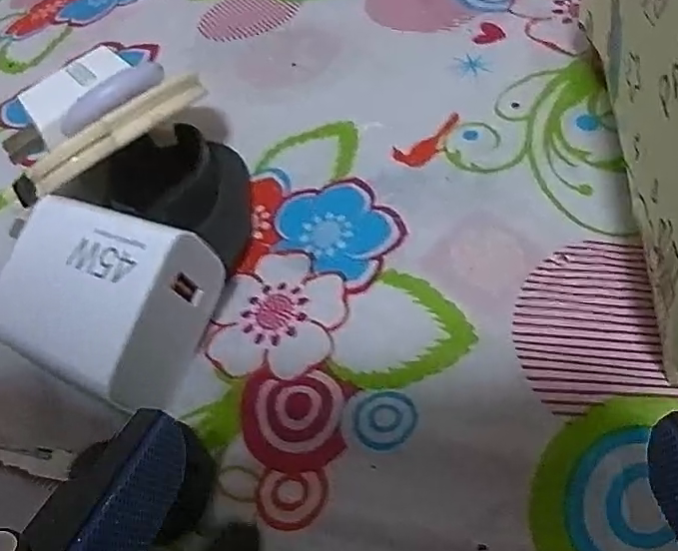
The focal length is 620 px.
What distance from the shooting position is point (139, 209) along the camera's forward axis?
0.173 metres

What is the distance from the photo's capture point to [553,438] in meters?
0.131

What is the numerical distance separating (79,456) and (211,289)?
0.057m

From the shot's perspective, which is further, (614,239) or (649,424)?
(614,239)

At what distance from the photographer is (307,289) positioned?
171 millimetres

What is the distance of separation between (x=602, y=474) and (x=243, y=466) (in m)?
0.083

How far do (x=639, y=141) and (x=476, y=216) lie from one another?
53mm

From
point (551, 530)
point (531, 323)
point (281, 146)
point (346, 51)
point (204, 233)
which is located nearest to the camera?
point (551, 530)

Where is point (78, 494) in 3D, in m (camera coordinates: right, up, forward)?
(-0.043, -0.035, 0.089)

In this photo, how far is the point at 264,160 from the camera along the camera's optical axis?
0.691ft

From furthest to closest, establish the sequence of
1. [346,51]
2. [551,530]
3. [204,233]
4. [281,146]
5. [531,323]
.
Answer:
[346,51] → [281,146] → [204,233] → [531,323] → [551,530]

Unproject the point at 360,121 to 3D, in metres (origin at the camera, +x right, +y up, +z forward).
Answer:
(0.007, 0.055, 0.216)

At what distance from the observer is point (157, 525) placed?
10.3 cm

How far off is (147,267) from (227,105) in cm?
11.5

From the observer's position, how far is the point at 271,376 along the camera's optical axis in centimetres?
15.5

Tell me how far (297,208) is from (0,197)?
0.133 m

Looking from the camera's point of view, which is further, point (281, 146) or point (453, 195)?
point (281, 146)

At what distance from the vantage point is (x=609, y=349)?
0.143m

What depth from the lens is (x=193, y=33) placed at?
28.4 cm

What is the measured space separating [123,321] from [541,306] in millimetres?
104

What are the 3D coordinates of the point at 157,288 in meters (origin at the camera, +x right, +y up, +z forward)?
(-0.043, -0.003, 0.141)

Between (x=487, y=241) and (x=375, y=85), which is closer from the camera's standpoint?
(x=487, y=241)

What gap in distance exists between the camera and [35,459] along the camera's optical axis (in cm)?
14.9
